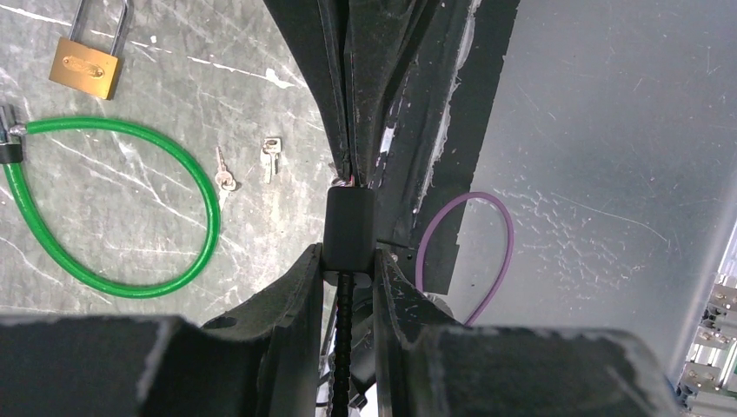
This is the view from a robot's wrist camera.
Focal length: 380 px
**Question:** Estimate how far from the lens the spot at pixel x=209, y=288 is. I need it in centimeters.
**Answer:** 43.9 centimeters

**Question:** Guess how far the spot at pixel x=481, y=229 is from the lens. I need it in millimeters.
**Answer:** 463 millimeters

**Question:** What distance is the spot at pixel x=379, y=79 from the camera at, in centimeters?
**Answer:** 11.0 centimeters

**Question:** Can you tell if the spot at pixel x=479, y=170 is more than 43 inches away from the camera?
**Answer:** No

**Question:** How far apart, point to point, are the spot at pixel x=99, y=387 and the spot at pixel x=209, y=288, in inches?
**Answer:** 17.6 inches

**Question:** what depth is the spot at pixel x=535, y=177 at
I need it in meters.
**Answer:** 0.463 meters

